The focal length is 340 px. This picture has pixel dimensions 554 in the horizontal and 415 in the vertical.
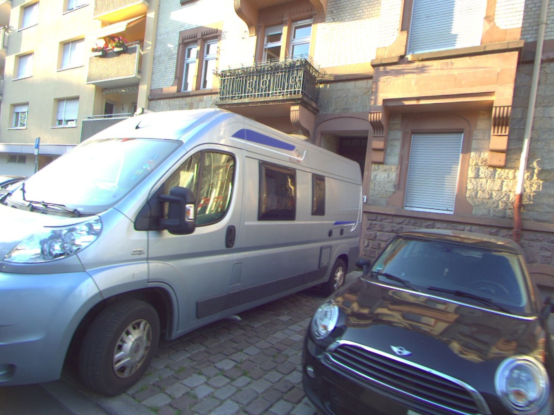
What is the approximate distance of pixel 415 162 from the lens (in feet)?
26.9

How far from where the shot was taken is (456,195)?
25.1 feet

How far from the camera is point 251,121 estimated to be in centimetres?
380

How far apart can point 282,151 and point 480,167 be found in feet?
17.5

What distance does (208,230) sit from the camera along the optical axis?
3.17 meters

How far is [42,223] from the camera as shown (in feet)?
8.04

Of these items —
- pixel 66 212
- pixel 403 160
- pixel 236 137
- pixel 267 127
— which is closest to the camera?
pixel 66 212

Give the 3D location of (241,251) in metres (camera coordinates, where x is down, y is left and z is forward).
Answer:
(0.44, 0.36, 3.58)

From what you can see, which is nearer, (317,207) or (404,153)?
(317,207)

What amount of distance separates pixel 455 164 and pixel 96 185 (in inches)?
291

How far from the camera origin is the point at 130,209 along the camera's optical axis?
8.52 feet

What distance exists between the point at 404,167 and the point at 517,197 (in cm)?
241

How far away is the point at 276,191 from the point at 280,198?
0.15 metres

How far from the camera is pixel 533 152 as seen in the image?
22.2 ft

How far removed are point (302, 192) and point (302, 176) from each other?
0.21m

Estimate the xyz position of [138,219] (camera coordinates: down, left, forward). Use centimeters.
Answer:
(9, 105, 263)

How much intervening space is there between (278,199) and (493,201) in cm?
518

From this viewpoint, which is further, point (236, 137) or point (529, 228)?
point (529, 228)

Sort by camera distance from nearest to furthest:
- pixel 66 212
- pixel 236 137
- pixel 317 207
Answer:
1. pixel 66 212
2. pixel 236 137
3. pixel 317 207

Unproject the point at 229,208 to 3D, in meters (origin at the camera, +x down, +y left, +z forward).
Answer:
(0.01, 0.47, 3.41)

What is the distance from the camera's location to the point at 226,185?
11.0ft

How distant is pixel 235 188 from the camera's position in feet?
11.5
